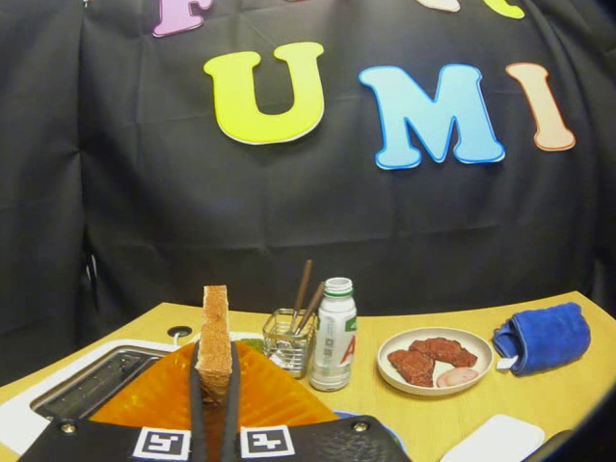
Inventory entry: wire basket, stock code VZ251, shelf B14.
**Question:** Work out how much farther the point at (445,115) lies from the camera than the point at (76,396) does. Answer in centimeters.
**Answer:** around 50.3 cm

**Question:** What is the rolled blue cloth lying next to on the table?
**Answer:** The blue cloth is next to the oval dish holding brownish-red pieces of food.

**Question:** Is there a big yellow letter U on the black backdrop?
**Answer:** Yes, a big yellow letter U is on the black backdrop.

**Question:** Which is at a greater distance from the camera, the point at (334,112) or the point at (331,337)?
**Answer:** the point at (334,112)

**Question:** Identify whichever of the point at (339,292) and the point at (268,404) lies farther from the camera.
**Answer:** the point at (339,292)

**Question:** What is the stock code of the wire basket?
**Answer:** VZ251

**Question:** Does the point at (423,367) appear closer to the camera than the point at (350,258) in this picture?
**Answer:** yes

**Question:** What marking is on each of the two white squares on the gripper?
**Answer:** A black-and-white blocky marker pattern

